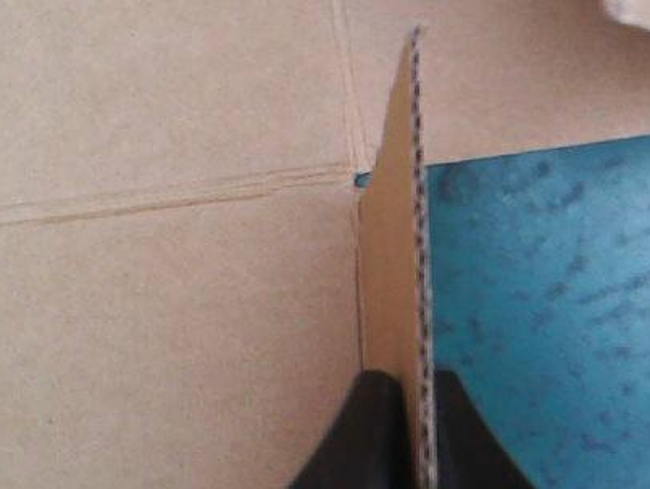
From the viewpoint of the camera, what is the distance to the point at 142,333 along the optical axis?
18.9 centimetres

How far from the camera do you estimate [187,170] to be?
0.188m

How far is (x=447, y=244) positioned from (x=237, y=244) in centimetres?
4.8

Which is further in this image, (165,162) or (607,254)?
(165,162)

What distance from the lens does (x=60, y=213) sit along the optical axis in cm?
19.4

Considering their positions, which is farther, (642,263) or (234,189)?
(234,189)

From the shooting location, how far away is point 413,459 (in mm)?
100

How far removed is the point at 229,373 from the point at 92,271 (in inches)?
1.59

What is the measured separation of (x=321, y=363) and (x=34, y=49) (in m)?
0.102

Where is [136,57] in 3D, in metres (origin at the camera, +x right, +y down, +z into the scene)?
(-0.044, -0.044, 0.192)

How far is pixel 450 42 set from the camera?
0.577ft

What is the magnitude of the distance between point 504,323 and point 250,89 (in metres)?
0.079

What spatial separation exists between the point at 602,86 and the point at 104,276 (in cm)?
12.1

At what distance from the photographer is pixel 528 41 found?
0.566 feet

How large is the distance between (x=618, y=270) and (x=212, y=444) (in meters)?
0.098

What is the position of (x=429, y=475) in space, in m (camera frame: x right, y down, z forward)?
(0.012, 0.025, 0.088)

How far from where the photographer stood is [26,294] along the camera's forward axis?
0.640 feet

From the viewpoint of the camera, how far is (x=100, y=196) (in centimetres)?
19.2

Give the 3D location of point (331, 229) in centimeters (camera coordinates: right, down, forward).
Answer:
(0.1, -0.3, 18.1)

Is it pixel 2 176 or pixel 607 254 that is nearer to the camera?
pixel 607 254

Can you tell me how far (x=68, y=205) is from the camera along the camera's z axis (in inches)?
7.63
